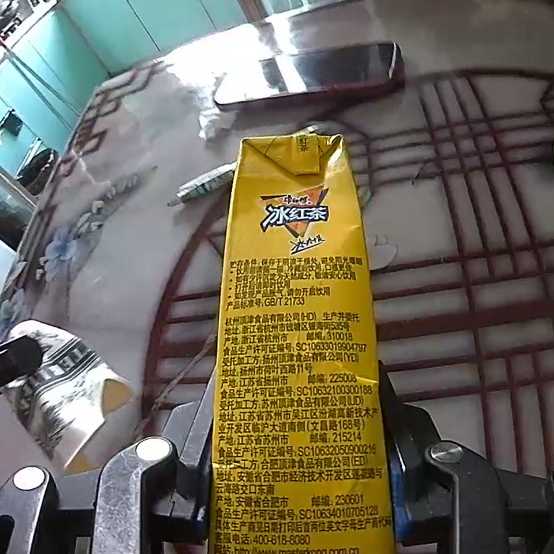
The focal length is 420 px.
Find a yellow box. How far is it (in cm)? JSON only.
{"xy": [299, 501], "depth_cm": 7.4}
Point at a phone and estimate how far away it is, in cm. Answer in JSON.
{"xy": [363, 69], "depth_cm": 32.7}
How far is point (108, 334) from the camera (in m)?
0.283
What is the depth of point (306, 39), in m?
0.408
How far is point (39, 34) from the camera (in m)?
1.826
